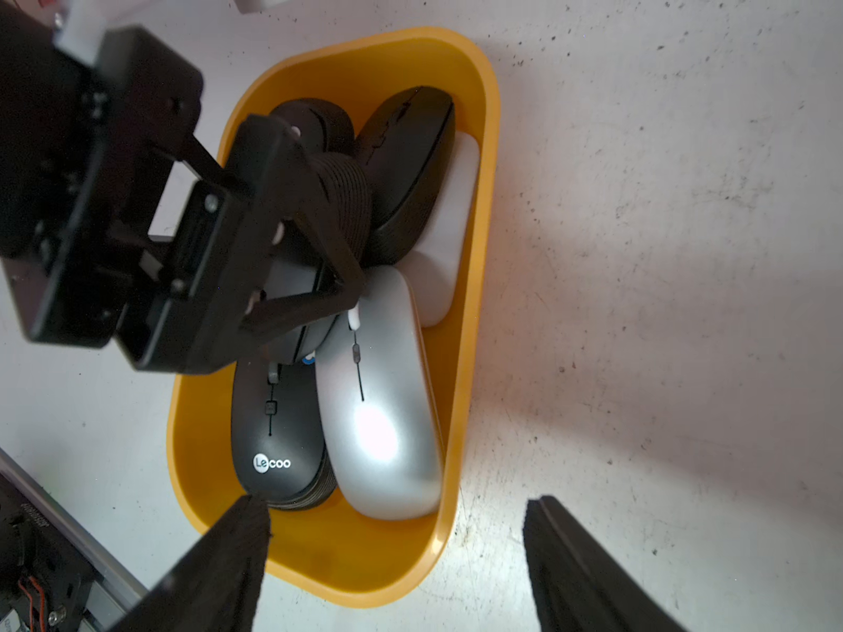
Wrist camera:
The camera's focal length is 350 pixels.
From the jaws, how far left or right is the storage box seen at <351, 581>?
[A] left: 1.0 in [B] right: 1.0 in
A
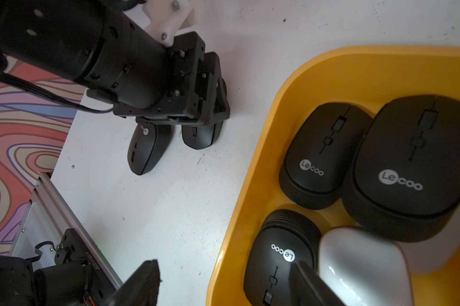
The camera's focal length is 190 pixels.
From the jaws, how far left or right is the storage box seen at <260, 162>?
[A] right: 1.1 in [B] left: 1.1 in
A
